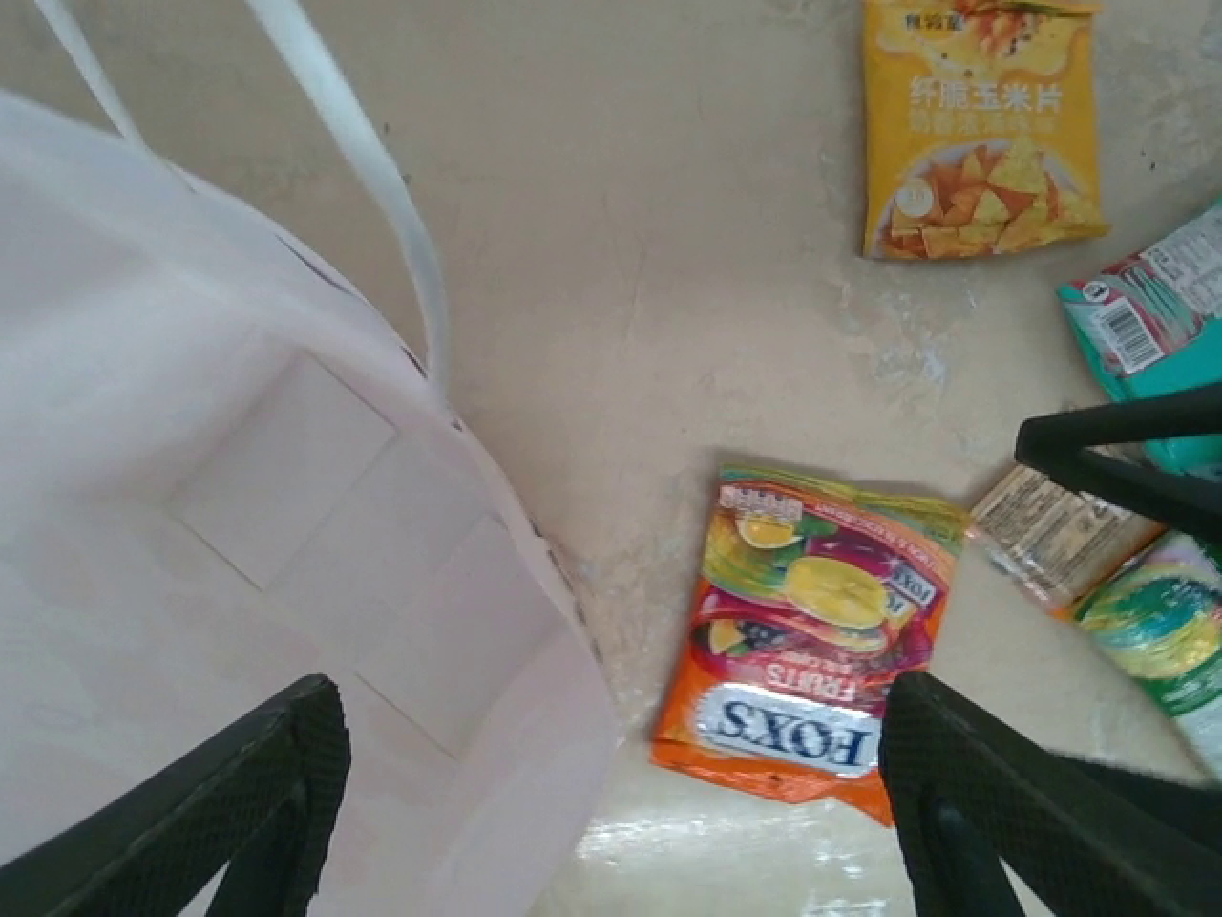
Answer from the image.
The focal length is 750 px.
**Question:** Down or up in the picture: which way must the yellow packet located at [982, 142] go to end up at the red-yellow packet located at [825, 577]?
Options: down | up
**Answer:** down

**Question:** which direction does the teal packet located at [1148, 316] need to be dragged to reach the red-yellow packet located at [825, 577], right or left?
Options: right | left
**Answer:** left

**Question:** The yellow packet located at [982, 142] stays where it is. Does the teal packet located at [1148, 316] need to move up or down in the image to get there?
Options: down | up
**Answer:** up

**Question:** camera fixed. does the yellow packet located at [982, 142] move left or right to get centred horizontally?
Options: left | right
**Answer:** left

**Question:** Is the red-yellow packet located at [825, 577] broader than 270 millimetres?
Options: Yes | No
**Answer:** No

